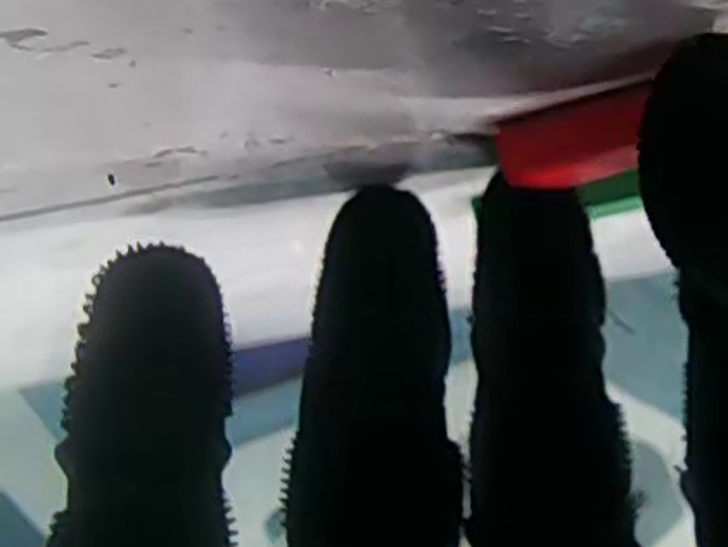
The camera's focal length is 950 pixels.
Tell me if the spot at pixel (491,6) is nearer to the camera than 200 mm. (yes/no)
Yes.
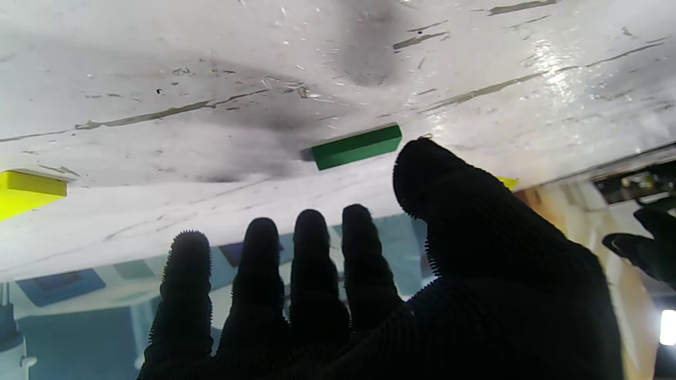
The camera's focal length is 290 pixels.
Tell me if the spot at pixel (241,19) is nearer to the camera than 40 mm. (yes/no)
No.
